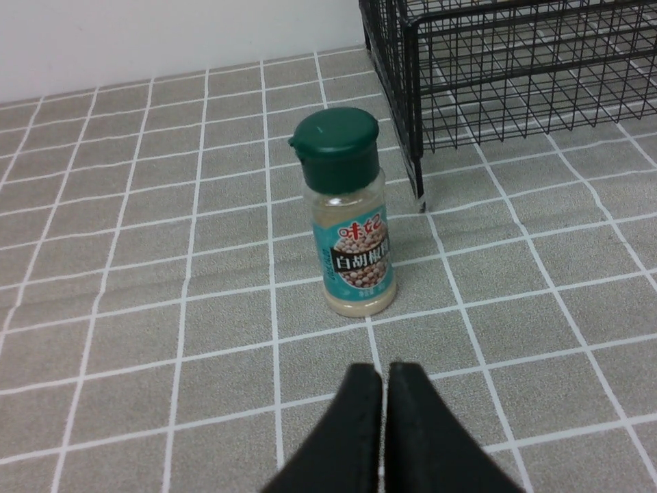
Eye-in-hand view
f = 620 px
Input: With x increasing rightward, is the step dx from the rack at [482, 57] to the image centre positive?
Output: no
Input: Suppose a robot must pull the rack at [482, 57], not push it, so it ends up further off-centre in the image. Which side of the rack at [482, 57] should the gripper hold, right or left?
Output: right
